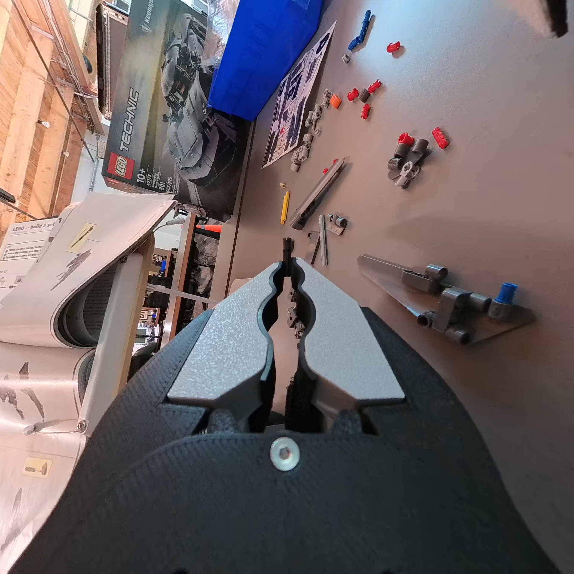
> What's the camera depth reading for the long grey beam @ (320, 192), in m? Answer in JSON.
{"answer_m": 0.245}
> In this picture, how far from the camera is the grey axle @ (323, 241), in m? Answer in JSON.
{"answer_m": 0.232}
> What's the camera's distance to the blue pin @ (506, 293), in m? Answer in JSON.
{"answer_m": 0.102}
> Depth of the small black pin @ (288, 253) from the viewer, in m? Answer in JSON.
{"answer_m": 0.141}
> distance camera the yellow axle @ (285, 207)
Answer in m. Answer in JSON.
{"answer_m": 0.320}
